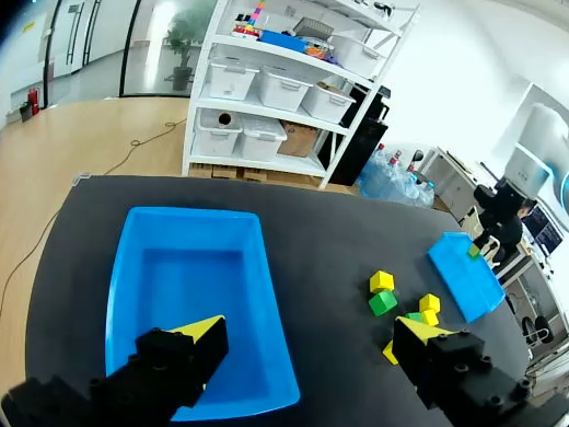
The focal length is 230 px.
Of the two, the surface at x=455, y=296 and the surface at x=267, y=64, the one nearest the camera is the surface at x=455, y=296.
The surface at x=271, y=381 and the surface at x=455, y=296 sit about 46.2 centimetres from each other.
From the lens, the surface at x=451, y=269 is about 42.4 centimetres away.
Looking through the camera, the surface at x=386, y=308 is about 30.8 centimetres away.
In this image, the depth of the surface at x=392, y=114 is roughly 207.9 centimetres.
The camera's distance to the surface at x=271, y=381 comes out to 19.5 centimetres.
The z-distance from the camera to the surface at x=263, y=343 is 22.4 centimetres.
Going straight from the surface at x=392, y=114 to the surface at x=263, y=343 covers 248.5 centimetres.
